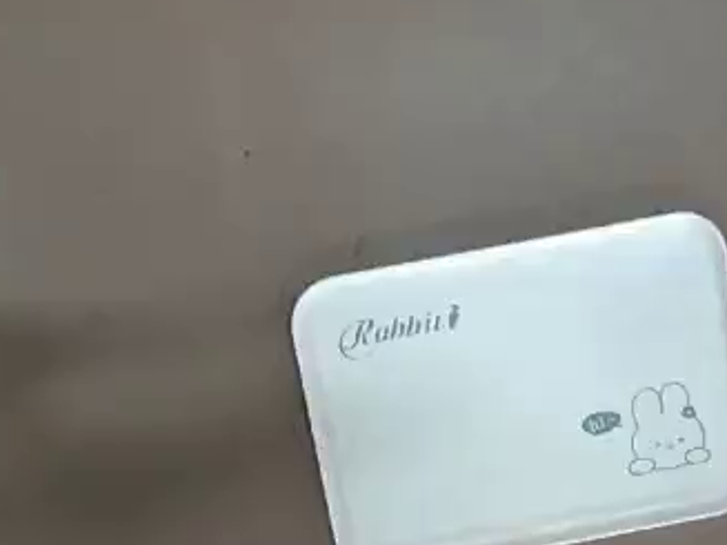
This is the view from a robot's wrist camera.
The estimated depth of the surface at <303, 34> from the camera is 58 cm.
The estimated depth of the surface at <238, 410> from the camera is 61 cm.
The estimated depth of the surface at <427, 25> from the camera is 58 cm.
The estimated depth of the surface at <634, 190> from the camera is 59 cm.
The estimated depth of the surface at <279, 143> from the camera is 59 cm.
